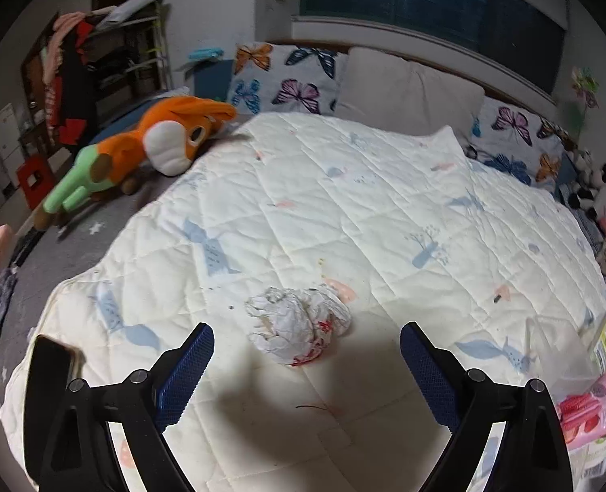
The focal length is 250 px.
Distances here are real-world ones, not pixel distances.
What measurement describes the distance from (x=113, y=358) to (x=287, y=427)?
14.5cm

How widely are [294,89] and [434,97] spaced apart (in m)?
0.572

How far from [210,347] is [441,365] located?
0.331 ft

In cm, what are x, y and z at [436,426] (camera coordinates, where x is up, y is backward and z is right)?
(-12.5, -12.0, 9.4)

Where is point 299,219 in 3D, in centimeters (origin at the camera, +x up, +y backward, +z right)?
(2.6, -24.8, -0.3)

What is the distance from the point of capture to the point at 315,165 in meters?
0.313

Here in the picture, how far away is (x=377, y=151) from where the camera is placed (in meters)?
0.347

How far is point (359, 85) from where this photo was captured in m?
0.842

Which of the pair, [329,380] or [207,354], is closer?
[207,354]

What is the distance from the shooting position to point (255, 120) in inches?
16.60

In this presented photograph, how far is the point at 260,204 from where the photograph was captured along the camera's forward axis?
0.261 metres

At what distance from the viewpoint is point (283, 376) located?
0.151 metres

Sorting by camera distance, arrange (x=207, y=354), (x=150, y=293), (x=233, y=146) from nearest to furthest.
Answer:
(x=207, y=354) < (x=150, y=293) < (x=233, y=146)

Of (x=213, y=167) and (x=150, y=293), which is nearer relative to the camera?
(x=150, y=293)

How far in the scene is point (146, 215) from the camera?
24.2 cm

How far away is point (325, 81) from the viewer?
871 mm

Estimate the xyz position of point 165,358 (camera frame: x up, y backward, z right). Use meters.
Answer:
(-0.043, -0.078, -0.053)

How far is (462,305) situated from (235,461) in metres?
0.215

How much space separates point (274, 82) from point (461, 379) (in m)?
1.117

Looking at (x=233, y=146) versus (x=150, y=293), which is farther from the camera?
(x=233, y=146)

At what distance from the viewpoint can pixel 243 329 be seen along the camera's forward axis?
0.172 metres

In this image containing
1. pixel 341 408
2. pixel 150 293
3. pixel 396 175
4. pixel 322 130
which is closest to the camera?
pixel 341 408

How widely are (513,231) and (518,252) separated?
4.2 centimetres
